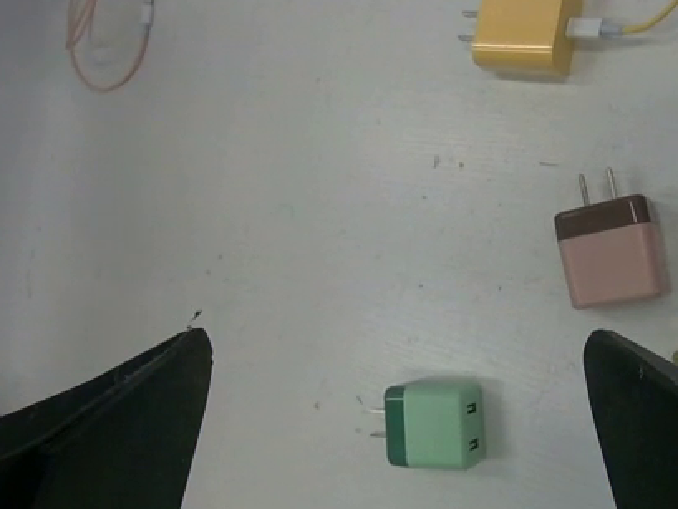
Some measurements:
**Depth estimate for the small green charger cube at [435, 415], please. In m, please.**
0.320m.

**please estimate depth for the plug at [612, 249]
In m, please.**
0.279m.

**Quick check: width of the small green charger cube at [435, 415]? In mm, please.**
48mm.

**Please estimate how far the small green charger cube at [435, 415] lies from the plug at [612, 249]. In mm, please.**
117mm.

